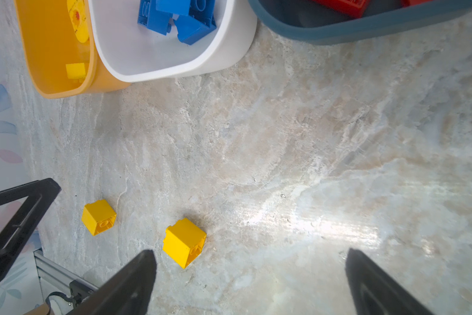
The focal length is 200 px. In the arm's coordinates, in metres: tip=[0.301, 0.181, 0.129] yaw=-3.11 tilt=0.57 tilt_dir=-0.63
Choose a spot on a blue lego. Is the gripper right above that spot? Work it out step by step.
Blue lego: pixel (155, 19)
Where the gripper would land: (302, 186)
Gap right in the image ≈ -0.140 m
Gap up in the image ≈ 0.153 m
Image right, in the arm's axes = (cos(yaw), sin(yaw)) = (cos(-3.11), sin(-3.11)) = (-1.000, -0.032)
Image up, in the arm's axes = (-sin(yaw), cos(yaw)) = (0.032, -1.000)
Move = gap right * image right + gap up * image up = -0.140 * (-1.000, -0.032) + 0.153 * (0.032, -1.000) = (0.145, -0.149) m
Goal = tip + move = (0.301, 0.181) + (0.145, -0.149) = (0.446, 0.032) m
Length of the move = sqrt(0.145^2 + (-0.149)^2) = 0.208 m
Lined up (within 0.02 m)? 0.208 >= 0.02, so no
